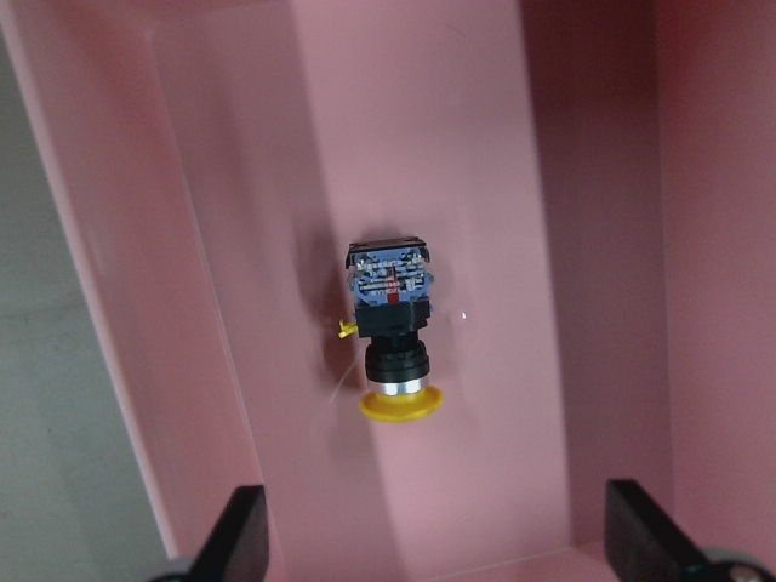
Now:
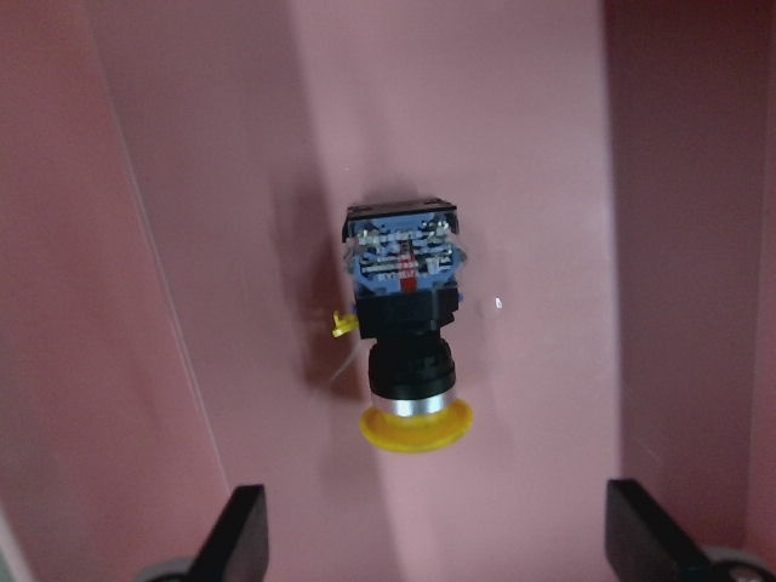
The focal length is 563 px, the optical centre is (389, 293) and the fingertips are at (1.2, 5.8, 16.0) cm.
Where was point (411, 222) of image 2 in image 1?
[394, 254]
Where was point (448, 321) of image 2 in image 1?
[422, 325]
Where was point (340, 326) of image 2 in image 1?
[344, 330]
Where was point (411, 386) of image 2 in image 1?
[395, 372]
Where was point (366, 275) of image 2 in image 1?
[363, 292]
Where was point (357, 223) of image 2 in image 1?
[356, 255]
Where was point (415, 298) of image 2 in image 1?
[398, 308]
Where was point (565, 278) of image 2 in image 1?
[513, 295]
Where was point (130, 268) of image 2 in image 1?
[196, 289]
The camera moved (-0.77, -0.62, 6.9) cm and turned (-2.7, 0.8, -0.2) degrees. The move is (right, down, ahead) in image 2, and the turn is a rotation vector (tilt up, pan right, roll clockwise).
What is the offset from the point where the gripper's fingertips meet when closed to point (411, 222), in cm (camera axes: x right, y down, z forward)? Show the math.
Match in image 1: (394, 254)
Lens distortion: small
With the camera's turn undone = (394, 254) rotated by (2.7, -0.8, 0.2) degrees = (386, 227)
Parallax in x = 386 - 411 = -25 px
Pixels from centre = 386 - 389 = -3 px
Depth = (focal length * move right - pixels from centre * move ahead) / parallax = (563 * (-0.77) - (-3) * 6.9) / (-25) = (-433.51 - (-20.7)) / (-25) = -412.81 / (-25) = 16.5 cm
Right of the camera = (x - centre x) * depth / focal length = (411 - 389) * 16.5 / 563 = 0.6 cm
Down from the camera = (y - centre y) * depth / focal length = (222 - 293) * 16.5 / 563 = -2.1 cm
From the fingertips = (right, down, depth) - fingertips = (0.6, -2.1, 16.5) - (1.2, 5.8, 16.0) = (-0.6, -7.9, 0.5) cm
Between the fingers? no
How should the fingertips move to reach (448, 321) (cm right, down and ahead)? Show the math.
Match in image 1: (422, 325)
Lens distortion: small
With the camera's turn undone = (422, 325) rotated by (2.7, -0.8, 0.2) degrees = (414, 299)
Parallax in x = 414 - 448 = -34 px
Pixels from centre = 414 - 389 = 25 px
Depth = (focal length * move right - pixels from centre * move ahead) / parallax = (563 * (-0.77) - 25 * 6.9) / (-34) = (-433.51 - 172.5) / (-34) = -606.01 / (-34) = 17.8 cm
Right of the camera = (x - centre x) * depth / focal length = (448 - 389) * 17.8 / 563 = 1.9 cm
Down from the camera = (y - centre y) * depth / focal length = (321 - 293) * 17.8 / 563 = 0.9 cm
From the fingertips = (right, down, depth) - fingertips = (1.9, 0.9, 17.8) - (1.2, 5.8, 16.0) = (0.7, -4.9, 1.8) cm
Between the fingers? no
